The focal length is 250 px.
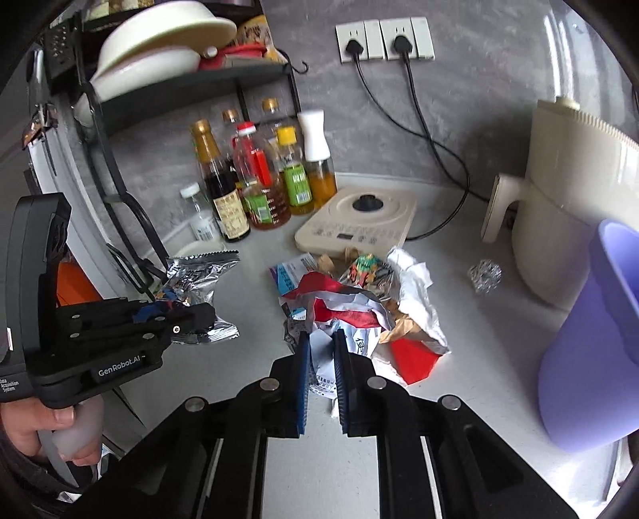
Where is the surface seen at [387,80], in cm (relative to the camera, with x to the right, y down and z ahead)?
(12.5, -35.5, 33.5)

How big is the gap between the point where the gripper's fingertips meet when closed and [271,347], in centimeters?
16.4

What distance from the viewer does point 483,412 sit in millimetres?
169

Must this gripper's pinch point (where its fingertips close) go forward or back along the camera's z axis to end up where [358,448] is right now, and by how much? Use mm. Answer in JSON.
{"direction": "forward", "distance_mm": 46}

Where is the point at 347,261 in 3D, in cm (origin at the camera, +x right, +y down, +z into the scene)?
(3.8, -1.7, 33.3)

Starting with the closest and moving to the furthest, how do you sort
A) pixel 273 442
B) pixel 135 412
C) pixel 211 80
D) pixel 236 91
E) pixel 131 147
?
pixel 273 442 < pixel 135 412 < pixel 211 80 < pixel 131 147 < pixel 236 91

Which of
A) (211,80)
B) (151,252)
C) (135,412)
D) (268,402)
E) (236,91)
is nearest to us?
(268,402)

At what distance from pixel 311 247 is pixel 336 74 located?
0.36 metres

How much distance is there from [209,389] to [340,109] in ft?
1.74

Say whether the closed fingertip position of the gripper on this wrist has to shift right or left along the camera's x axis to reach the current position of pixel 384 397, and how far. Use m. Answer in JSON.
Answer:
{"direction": "right", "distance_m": 0.018}

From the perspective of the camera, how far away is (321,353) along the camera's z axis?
11.3 centimetres

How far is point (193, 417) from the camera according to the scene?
0.173ft

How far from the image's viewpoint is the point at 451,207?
0.43m

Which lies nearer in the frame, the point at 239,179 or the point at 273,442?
the point at 273,442

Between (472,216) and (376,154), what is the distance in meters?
0.23

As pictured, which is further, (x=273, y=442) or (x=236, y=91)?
(x=236, y=91)

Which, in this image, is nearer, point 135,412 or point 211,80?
point 135,412

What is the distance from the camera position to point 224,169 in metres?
0.40

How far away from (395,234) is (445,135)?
9.03 inches

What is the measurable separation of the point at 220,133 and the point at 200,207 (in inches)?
7.71

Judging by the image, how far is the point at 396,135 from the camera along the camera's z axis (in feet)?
1.33

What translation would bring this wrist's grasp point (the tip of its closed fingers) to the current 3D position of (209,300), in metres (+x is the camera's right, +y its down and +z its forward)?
(-0.095, -0.014, 0.064)

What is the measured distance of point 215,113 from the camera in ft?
1.45

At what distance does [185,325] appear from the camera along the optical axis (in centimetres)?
15.2

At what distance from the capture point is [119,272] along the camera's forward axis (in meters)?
0.44

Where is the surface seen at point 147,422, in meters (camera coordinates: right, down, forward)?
(-0.210, 0.181, 0.203)

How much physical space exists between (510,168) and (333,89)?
377 mm
